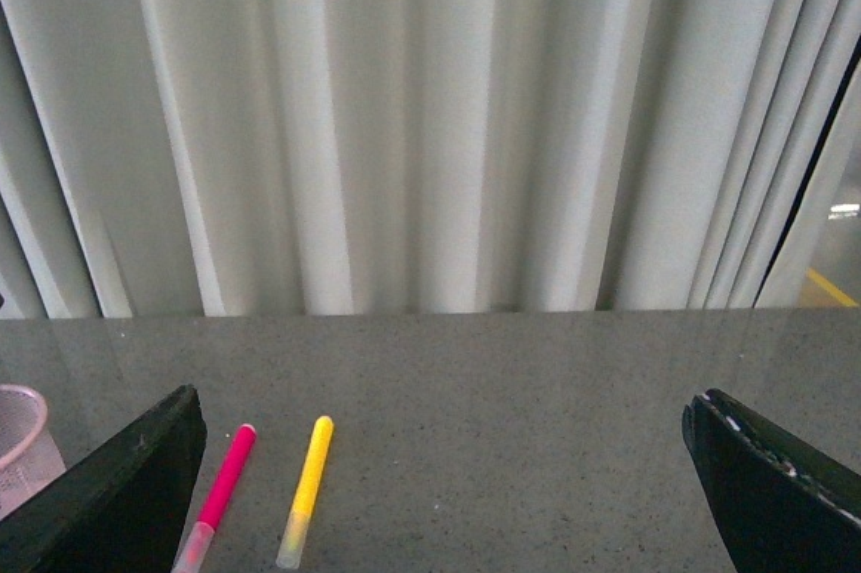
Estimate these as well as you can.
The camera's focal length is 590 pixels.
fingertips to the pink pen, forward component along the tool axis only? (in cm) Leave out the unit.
21.2
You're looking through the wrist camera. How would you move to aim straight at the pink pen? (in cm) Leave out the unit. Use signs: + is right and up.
[-13.1, -28.2]
